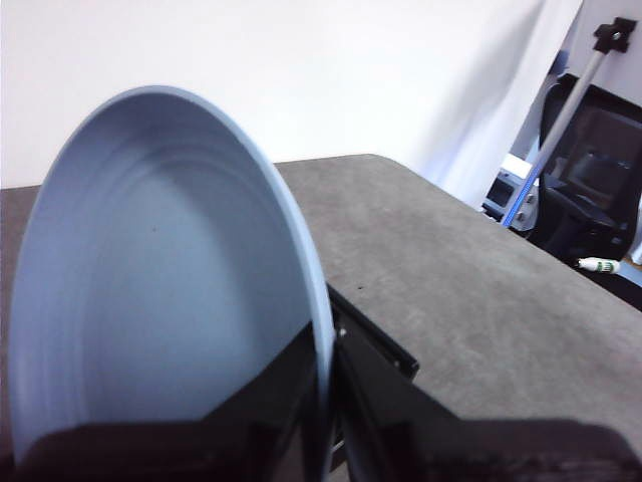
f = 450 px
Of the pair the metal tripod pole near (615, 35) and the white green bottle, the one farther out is the white green bottle.
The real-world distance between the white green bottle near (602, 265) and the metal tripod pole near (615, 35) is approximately 0.885 metres.
